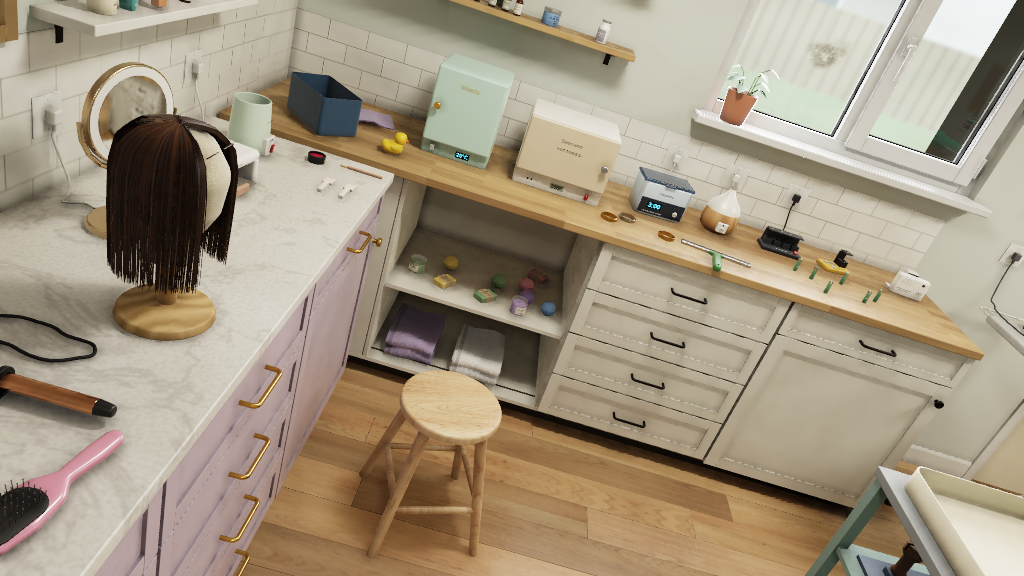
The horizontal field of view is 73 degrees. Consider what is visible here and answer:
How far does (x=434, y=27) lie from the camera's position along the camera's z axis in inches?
101.51

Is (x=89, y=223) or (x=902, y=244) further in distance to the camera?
(x=902, y=244)

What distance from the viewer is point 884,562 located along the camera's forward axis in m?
1.68

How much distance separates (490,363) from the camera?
264.6 centimetres

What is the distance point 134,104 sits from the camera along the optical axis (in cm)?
132.3

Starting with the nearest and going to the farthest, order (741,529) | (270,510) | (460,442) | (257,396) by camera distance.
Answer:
1. (257,396)
2. (460,442)
3. (270,510)
4. (741,529)

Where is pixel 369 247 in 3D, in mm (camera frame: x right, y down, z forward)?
(-460, -131, 2219)

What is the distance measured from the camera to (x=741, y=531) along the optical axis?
8.223 feet

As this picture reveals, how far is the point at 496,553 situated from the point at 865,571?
1.01 meters

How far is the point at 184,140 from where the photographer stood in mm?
1041

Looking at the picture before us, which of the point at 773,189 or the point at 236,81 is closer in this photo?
the point at 236,81

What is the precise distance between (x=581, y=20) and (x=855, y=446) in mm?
1885

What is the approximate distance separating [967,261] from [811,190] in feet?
2.41

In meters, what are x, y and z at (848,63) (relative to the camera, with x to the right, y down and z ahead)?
(2.014, -1.344, 4.113)

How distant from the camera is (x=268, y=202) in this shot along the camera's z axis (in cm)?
173.3

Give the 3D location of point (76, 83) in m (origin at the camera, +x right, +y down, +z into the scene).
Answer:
(-0.929, -0.436, 1.467)

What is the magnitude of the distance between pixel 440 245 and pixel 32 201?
1.58 m

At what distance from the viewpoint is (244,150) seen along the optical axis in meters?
1.74

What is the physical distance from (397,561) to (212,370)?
1.05 metres

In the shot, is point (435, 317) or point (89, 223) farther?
point (435, 317)

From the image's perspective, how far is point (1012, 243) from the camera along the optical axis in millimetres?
2764

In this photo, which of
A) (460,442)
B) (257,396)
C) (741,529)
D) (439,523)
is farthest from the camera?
(741,529)

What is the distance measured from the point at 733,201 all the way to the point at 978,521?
1.33 m
